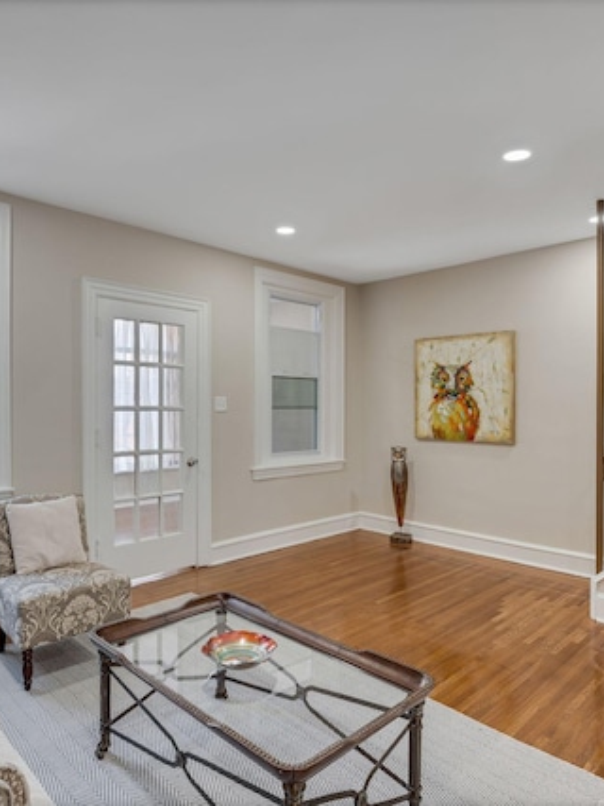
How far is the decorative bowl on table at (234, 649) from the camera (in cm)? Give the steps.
Edge pixels: (201, 649), (275, 649)
True size: about 28.1 cm
Size in the image = 275 - 201 = 74 px
Focal length: about 540 px
Distance = focal length * true size / size in the image = 540 * 28.1 / 74 = 205.1 cm
